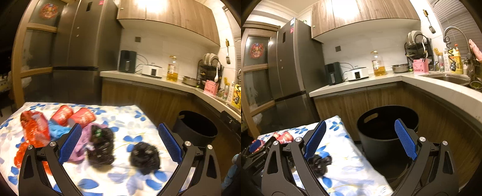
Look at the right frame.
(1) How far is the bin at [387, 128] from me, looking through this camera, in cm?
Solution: Around 41.7 cm.
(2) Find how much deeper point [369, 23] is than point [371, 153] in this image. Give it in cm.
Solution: Around 66.3 cm.
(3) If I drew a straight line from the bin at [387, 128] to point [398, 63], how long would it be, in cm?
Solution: Around 113.7 cm.
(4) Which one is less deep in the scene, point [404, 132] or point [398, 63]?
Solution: Point [404, 132].
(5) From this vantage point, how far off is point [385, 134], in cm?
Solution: Around 42.1 cm.
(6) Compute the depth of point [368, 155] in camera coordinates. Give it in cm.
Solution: Around 25.9 cm.
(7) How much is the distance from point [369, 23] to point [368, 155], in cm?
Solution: Around 129.7 cm.
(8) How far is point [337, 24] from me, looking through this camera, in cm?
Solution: Around 86.2 cm.
